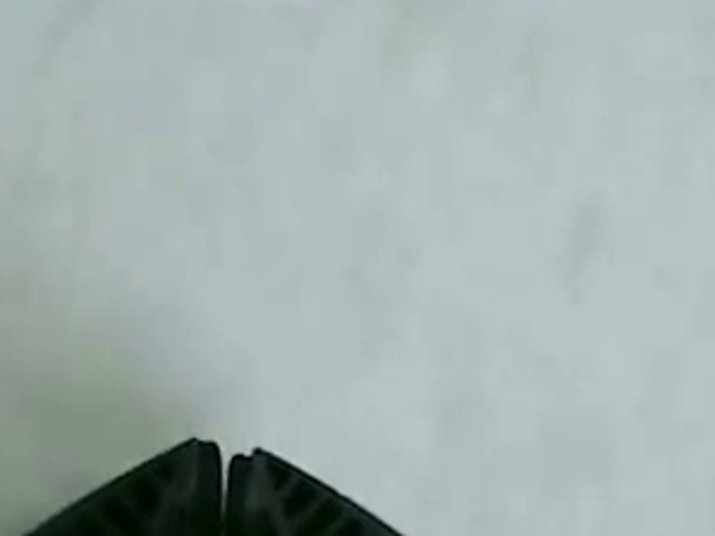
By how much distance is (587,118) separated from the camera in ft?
0.490

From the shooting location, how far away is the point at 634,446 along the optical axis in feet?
0.480

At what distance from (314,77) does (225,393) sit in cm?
4.2

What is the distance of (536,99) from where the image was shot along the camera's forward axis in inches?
5.84

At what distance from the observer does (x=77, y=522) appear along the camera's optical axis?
0.354 ft

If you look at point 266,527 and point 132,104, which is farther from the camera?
point 132,104

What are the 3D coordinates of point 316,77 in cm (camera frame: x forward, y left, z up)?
(14.2, 0.5, 2.5)

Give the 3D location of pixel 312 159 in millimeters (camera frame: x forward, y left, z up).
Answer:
(141, 6, 14)

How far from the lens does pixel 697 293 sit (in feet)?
0.492

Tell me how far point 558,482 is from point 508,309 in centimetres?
2.3

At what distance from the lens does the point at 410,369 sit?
141 mm

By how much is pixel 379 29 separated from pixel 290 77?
0.044 feet

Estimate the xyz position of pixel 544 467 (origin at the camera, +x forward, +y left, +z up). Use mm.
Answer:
(143, -24, -26)

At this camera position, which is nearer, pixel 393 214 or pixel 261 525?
pixel 261 525

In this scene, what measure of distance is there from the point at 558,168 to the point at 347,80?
0.099ft

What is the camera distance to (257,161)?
0.140 meters

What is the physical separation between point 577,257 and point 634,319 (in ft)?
0.037

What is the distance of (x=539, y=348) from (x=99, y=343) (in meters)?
0.057

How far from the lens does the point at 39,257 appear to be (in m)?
0.133

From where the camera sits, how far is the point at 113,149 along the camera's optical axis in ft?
0.446
